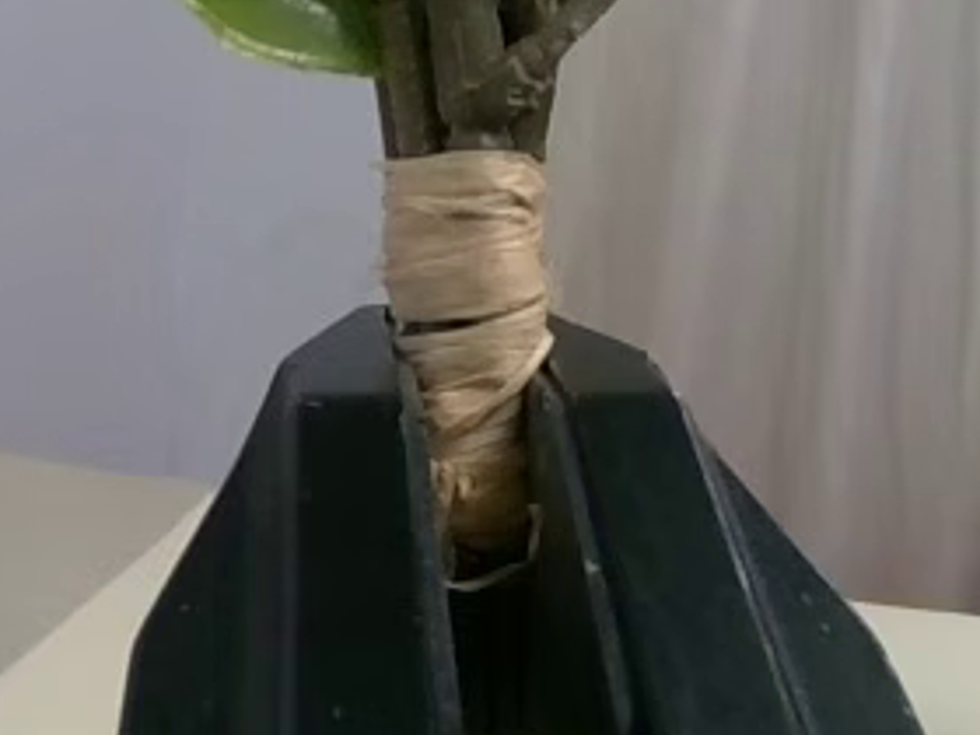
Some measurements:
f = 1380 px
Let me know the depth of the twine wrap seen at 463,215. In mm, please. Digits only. 88
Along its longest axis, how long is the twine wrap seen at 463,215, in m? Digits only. 0.025
